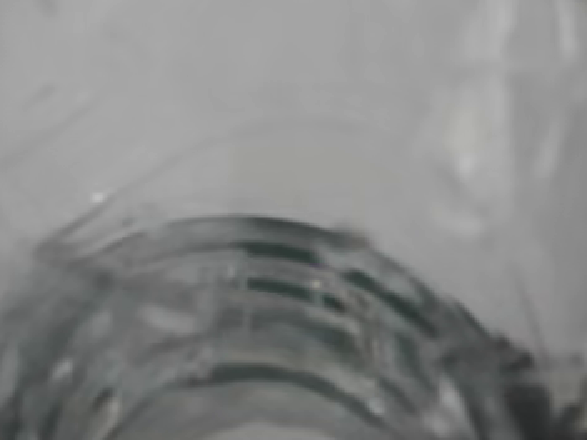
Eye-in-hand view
Q1. The surface at [125, 65] is how far from the camera? Measure in inches. Roughly is fine. Answer in JSON.
A1. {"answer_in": 13}

Q2. Does the surface at [571, 37] fall at a range of less than 10 in from the camera? Answer in JSON.
A2. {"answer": false}

Q3. What's the z-distance of the surface at [527, 59] from the camera? Measure in inches. Roughly is fine. Answer in JSON.
A3. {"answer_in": 18}

